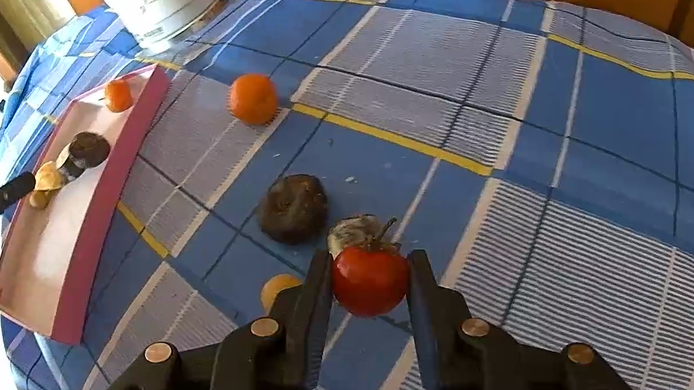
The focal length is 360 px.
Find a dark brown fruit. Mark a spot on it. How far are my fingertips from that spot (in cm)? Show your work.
Where the fingertips would meet: pixel (371, 262), depth: about 12.9 cm
Dark brown fruit: pixel (291, 211), depth: about 20.1 cm
Ahead = object depth - fingertip depth = 20.1 - 12.9 = 7.2 cm
Right of the fingertips: about -4.6 cm
Down from the fingertips: about -1.0 cm
Straight-line distance = sqrt(ahead^2 + right^2 + down^2) = sqrt(7.2^2 + (-4.6)^2 + (-1.0)^2) = 8.6 cm
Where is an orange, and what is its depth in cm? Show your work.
Position in the image: (253, 94)
Edge pixels: (253, 73), (253, 124)
Span in pixels = 124 - 73 = 51 px
Actual span: about 3.9 cm
Depth = focal length * actual span / span in pixels = 360 * 3.9 / 51 = 27.5 cm
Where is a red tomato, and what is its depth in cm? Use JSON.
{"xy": [368, 279], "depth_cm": 10.3}
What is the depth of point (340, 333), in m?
0.17
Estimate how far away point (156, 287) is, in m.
0.21
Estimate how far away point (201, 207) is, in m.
0.24
